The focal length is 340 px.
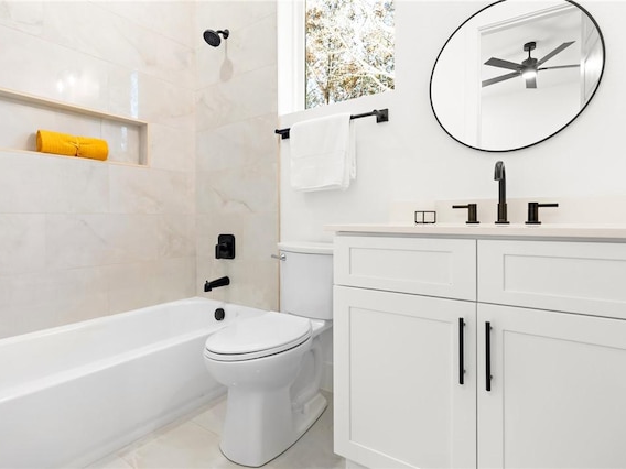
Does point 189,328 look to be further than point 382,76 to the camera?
Yes

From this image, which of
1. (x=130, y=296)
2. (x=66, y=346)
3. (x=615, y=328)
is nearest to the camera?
(x=615, y=328)

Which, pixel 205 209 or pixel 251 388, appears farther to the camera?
pixel 205 209

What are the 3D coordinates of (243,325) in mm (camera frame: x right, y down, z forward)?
(-306, 401, 1517)

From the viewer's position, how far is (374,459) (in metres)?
1.13

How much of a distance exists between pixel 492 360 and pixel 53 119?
7.39 feet

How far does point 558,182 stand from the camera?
4.18 feet

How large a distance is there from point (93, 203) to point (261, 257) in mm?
968

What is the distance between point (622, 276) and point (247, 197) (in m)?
1.83

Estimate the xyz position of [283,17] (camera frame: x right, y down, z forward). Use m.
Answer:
(-0.17, -1.30, 2.06)

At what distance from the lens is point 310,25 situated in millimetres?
2092

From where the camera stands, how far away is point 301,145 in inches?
71.5

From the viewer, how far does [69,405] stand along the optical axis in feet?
4.22

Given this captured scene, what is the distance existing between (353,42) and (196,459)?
2192 millimetres

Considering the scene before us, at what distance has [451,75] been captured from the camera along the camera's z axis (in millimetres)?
1486

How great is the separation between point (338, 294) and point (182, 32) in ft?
7.21

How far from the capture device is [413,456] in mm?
1053

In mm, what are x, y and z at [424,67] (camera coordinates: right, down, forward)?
(516, -767, 1560)

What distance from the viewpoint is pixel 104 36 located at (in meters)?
1.96

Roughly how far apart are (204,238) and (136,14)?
56.1 inches

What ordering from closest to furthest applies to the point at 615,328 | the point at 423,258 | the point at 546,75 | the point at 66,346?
the point at 615,328, the point at 423,258, the point at 546,75, the point at 66,346

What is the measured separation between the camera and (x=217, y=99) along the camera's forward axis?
2.30m

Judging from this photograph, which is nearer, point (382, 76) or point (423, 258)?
point (423, 258)
